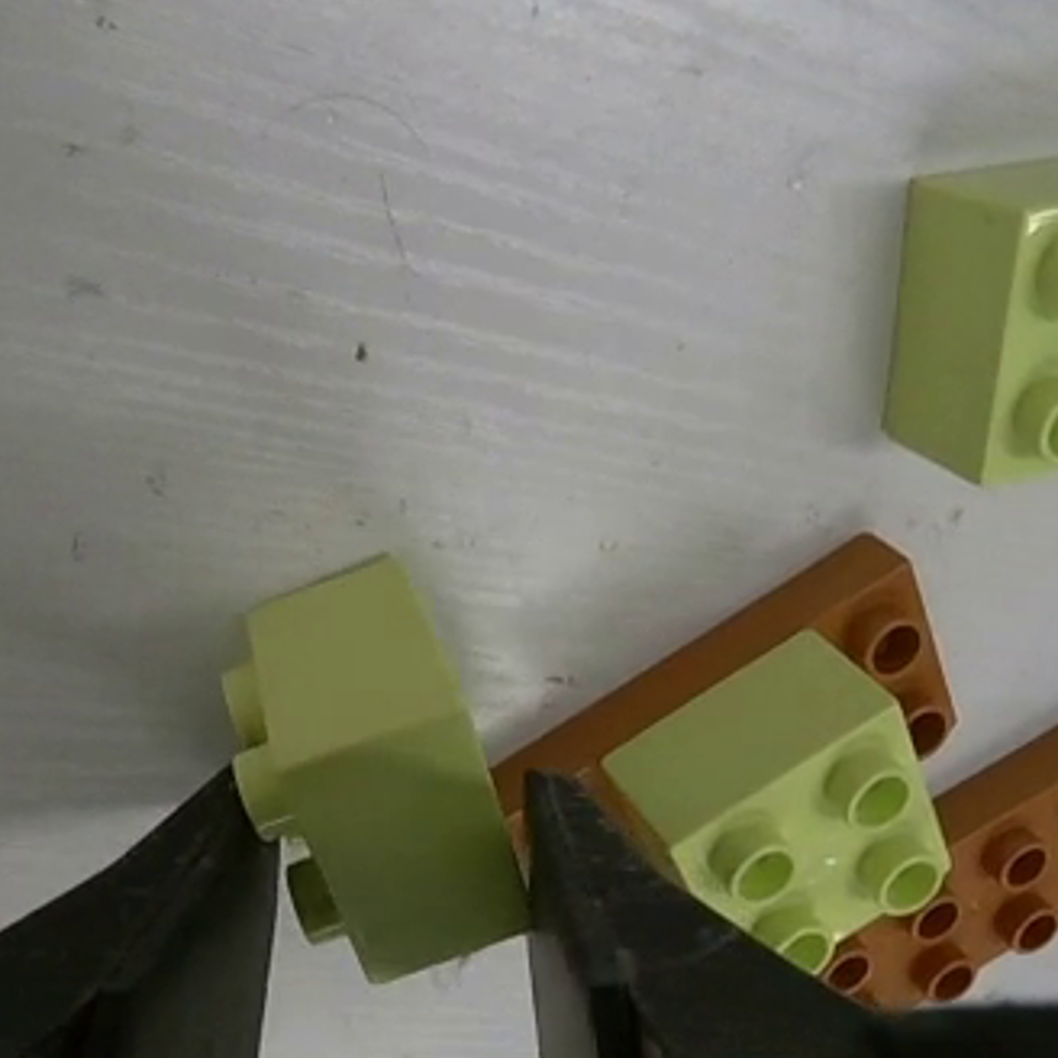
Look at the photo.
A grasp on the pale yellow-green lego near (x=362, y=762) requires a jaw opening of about 1 in.
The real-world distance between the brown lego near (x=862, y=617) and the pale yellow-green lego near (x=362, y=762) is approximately 3 in.
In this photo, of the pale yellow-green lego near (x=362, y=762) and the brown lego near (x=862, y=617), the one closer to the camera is the pale yellow-green lego.
